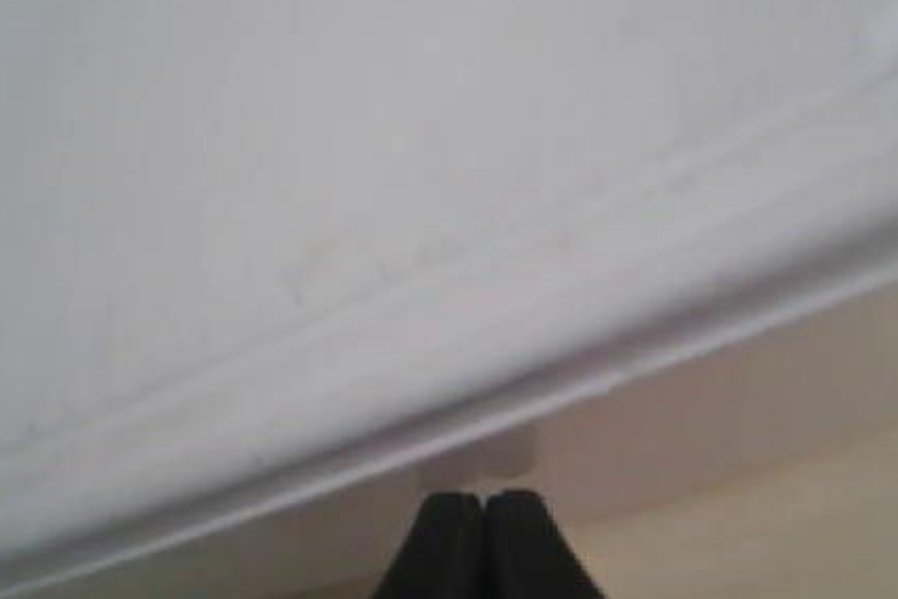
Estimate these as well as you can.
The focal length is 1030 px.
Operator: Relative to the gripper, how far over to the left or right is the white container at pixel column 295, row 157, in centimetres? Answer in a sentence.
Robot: The lateral offset of the white container at pixel column 295, row 157 from the gripper fingertips is 2.1 cm to the left.
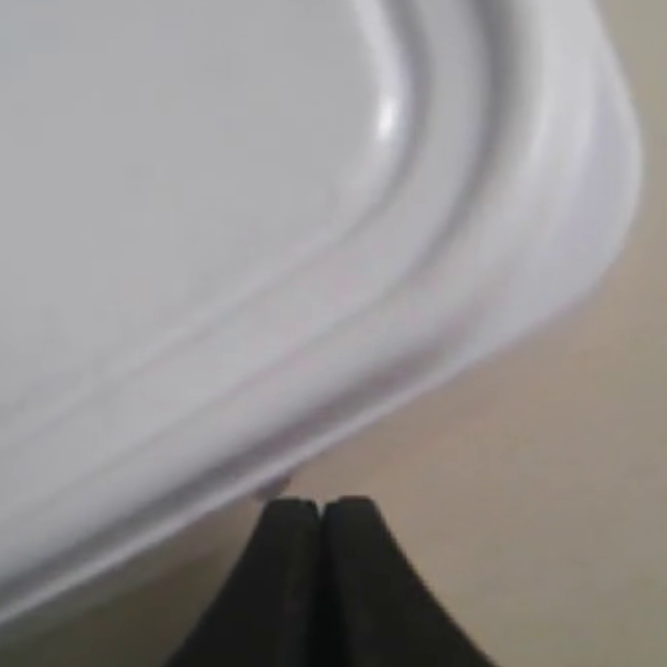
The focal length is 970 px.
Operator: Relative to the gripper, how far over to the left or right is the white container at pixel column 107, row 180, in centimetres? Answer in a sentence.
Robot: The lateral offset of the white container at pixel column 107, row 180 from the gripper fingertips is 3.3 cm to the left.
